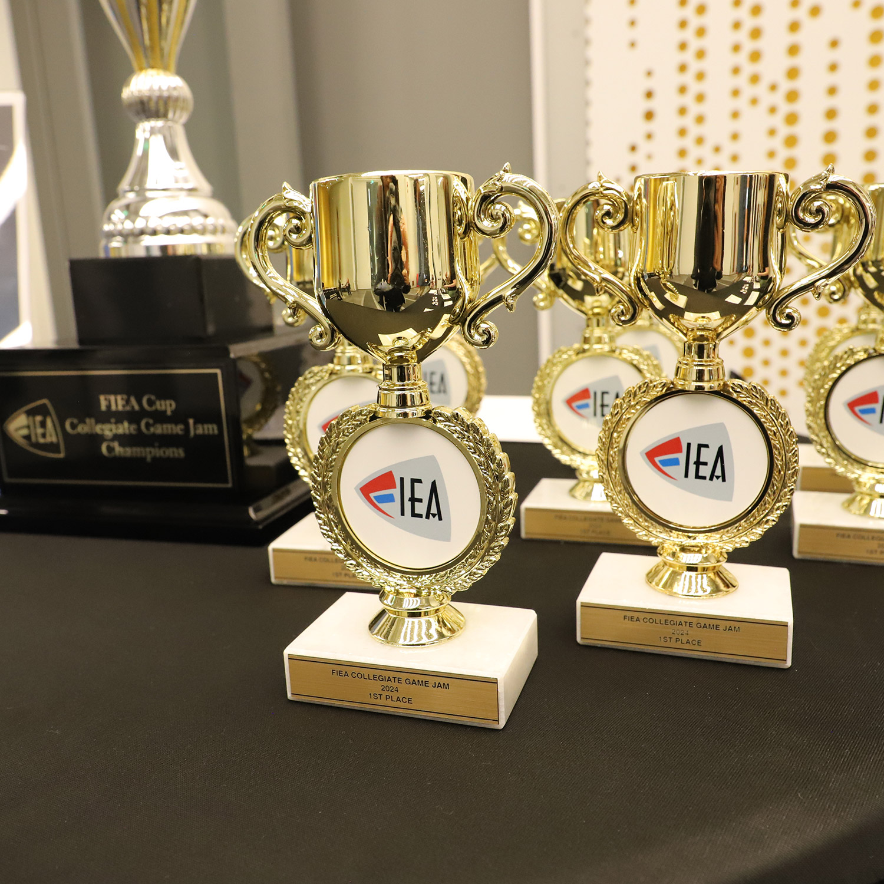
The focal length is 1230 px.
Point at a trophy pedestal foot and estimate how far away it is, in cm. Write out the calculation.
Position in the image: (415, 672)
Opposite edges: (286, 663), (530, 666)
Span in the image = √((530 - 286)² + (666 - 663)²) = 244 px
Actual span ≈ 8.3 cm
Depth = focal length · actual span / span in the image = 1230 · 8.3 / 244 = 41.8 cm
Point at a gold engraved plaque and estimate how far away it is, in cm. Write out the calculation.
Position in the image: (394, 689)
Opposite edges: (290, 675), (497, 702)
Span in the image = √((497 - 290)² + (702 - 675)²) = 209 px
Actual span ≈ 7.0 cm
Depth = focal length · actual span / span in the image = 1230 · 7.0 / 209 = 41.2 cm
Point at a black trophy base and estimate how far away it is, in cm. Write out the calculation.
Position in the image: (165, 300)
Opposite edges: (73, 297), (270, 306)
Span in the image = √((270 - 73)² + (306 - 297)²) = 197 px
Actual span ≈ 9.8 cm
Depth = focal length · actual span / span in the image = 1230 · 9.8 / 197 = 61.2 cm
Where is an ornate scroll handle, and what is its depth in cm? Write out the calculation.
Position in the image: (497, 226)
Opposite edges: (484, 346), (523, 175)
Span in the image = √((523 - 484)² + (346 - 175)²) = 175 px
Actual span ≈ 5.7 cm
Depth = focal length · actual span / span in the image = 1230 · 5.7 / 175 = 40.1 cm
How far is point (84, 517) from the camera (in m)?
0.607
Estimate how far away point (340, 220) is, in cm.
39.1
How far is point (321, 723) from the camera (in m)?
0.411
